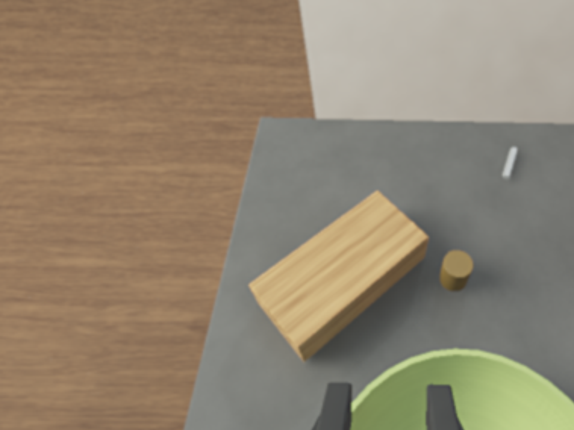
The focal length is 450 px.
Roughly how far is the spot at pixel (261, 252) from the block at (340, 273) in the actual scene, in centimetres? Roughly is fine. 8
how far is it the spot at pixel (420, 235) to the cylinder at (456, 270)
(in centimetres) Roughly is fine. 4
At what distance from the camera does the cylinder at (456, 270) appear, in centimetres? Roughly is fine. 32
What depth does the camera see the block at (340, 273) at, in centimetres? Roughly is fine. 33
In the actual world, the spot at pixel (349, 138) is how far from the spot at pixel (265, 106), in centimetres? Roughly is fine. 115
